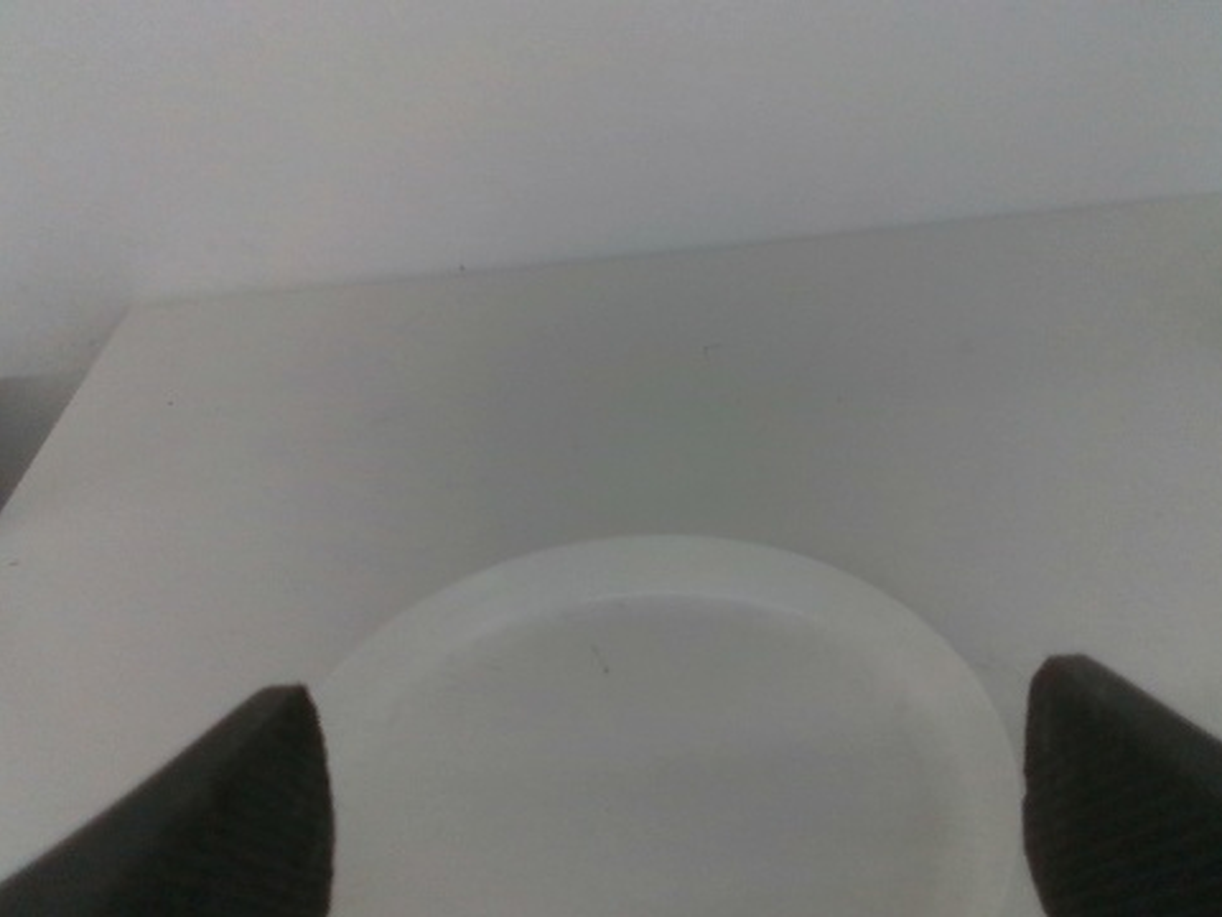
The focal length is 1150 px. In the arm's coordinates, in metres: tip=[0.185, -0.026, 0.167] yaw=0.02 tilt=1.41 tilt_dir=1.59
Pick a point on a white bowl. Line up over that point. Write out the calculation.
White bowl: at (650, 714)
Spot straight below the gripper: below the image
Offset right in the image: about -0.006 m
Offset up in the image: about 0.155 m
Image right, in the arm's axes = (cos(yaw), sin(yaw)) = (cos(0.02), sin(0.02)) = (1.000, 0.020)
Image up, in the arm's axes = (-sin(yaw), cos(yaw)) = (-0.020, 1.000)
Move = offset right * image right + offset up * image up = -0.006 * (1.000, 0.020) + 0.155 * (-0.020, 1.000) = (-0.009, 0.155) m
New position = tip + move = (0.185, -0.026) + (-0.009, 0.155) = (0.176, 0.129) m
Distance to move = sqrt((-0.009)^2 + 0.155^2) = 0.155 m
Lined up already (within 0.02 m)? 0.155 >= 0.02, so no
